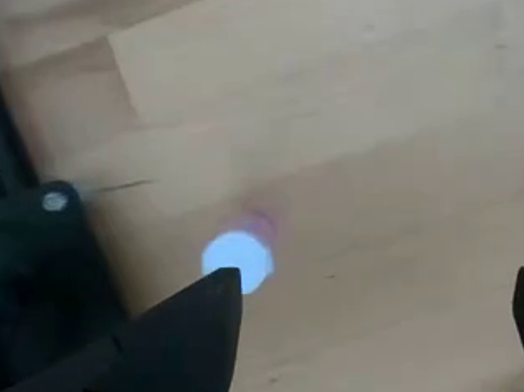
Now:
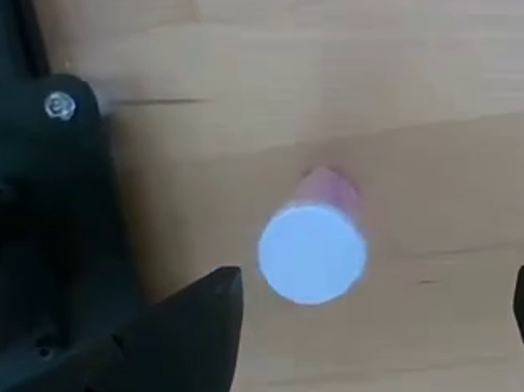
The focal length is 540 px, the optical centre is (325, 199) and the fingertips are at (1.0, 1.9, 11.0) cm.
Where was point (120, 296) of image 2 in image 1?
[113, 324]
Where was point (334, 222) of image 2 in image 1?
[249, 247]
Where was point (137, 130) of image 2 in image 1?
[109, 208]
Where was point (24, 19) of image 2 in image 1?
[17, 148]
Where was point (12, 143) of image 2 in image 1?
[24, 233]
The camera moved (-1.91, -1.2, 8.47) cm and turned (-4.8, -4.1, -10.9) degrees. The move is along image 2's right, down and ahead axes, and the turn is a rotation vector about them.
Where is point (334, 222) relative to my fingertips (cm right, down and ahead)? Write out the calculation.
Match in image 1: (249, 247)
Lens distortion: small
Without the rotation = (249, 247) rotated by (4.8, 4.1, 10.9) degrees = (285, 190)
Parallax in x = 285 − 334 = -49 px
Pixels from centre = 285 − 325 = -40 px
Depth = (focal length × move right − pixels from centre × move ahead) / parallax = (540 × (-1.91) − (-40) × 8.47) / (-49) = (-1031.4 − (-338.8)) / (-49) = -692.6 / (-49) = 14.1 cm
Right of the camera = (x − centre x) × depth / focal length = (334 − 325) × 14.1 / 540 = 0.2 cm
Down from the camera = (y − centre y) × depth / focal length = (222 − 199) × 14.1 / 540 = 0.6 cm
From the fingertips = (right, down, depth) − fingertips = (0.2, 0.6, 14.1) − (1.0, 1.9, 11.0) = (-0.8, -1.3, 3.1) cm
Would closing now pinch that exact spot? no
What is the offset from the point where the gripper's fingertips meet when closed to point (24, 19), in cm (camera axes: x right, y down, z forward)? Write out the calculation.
Match in image 1: (17, 148)
Lens distortion: small
Without the rotation = (17, 148) rotated by (4.8, 4.1, 10.9) degrees = (81, 52)
Parallax in x = 81 − 24 = 57 px
Pixels from centre = 81 − 325 = -244 px
Depth = (focal length × move right − pixels from centre × move ahead) / parallax = (540 × (-1.91) − (-244) × 8.47) / 57 = (-1031.4 − (-2066.68)) / 57 = 1035.28 / 57 = 18.2 cm
Right of the camera ≈ -10.3 cm
Down from the camera ≈ -6.1 cm
From the fingertips = (right, down, depth) − fingertips = (-10.3, -6.1, 18.2) − (1.0, 1.9, 11.0) = (-11.3, -8.0, 7.2) cm
Would closing now pinch that exact spot? no
